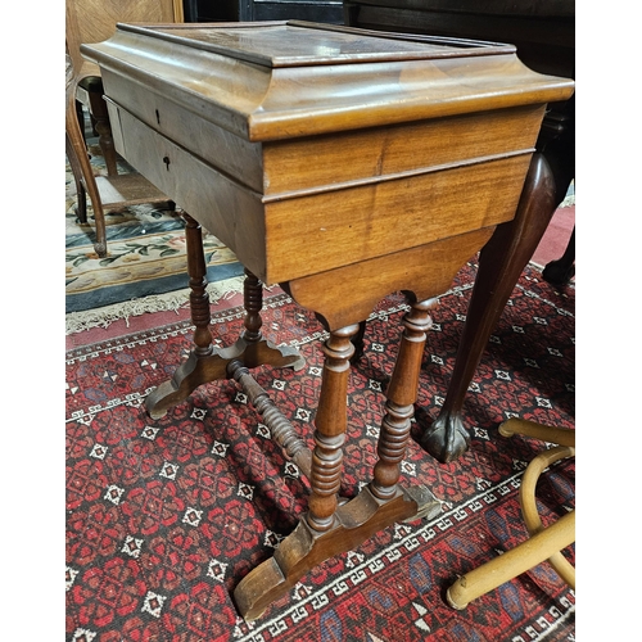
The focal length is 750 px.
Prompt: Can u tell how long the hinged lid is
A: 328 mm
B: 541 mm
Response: B

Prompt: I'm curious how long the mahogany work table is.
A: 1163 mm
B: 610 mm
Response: B

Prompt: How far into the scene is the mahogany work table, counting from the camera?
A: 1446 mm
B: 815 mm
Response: B

